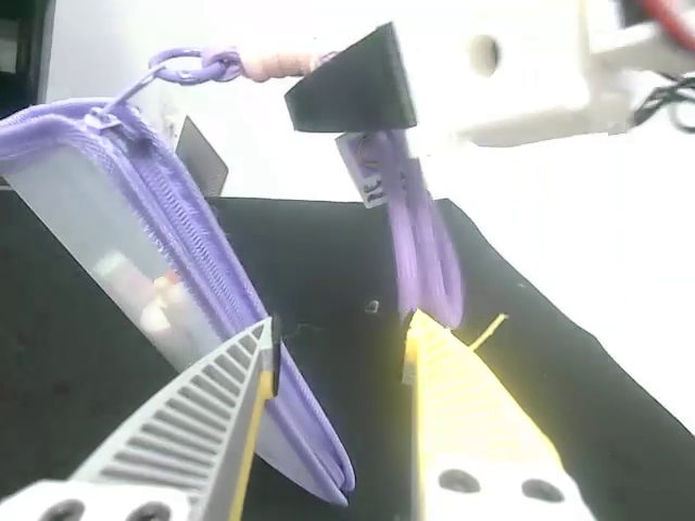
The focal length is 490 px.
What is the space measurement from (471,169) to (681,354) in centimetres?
40.6

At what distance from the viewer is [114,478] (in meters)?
0.078

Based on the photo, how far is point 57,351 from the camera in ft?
1.062

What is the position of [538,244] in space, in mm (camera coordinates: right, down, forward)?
(308, -14, 756)

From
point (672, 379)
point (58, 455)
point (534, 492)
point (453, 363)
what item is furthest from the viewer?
point (672, 379)

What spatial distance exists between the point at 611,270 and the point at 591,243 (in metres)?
0.046

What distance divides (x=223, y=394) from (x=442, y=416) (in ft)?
0.147

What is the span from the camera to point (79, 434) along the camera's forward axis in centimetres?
28.8

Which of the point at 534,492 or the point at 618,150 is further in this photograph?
the point at 618,150

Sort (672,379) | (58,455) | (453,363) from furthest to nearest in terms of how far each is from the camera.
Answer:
(672,379) → (58,455) → (453,363)

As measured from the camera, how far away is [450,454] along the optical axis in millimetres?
85

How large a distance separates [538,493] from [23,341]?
336mm

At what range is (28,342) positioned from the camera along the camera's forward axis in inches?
12.63

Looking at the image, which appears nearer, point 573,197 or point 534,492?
point 534,492

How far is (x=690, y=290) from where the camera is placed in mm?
611

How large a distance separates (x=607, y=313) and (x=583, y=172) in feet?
0.652

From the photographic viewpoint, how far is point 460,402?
4.04 inches

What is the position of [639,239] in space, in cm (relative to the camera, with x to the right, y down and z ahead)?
(39.6, -1.9, 64.9)

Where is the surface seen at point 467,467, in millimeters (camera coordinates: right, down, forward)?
(21, 34, 79)

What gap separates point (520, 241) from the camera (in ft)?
2.557

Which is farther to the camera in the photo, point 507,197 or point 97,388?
point 507,197

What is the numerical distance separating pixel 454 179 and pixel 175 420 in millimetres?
837

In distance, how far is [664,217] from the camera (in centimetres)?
62.3
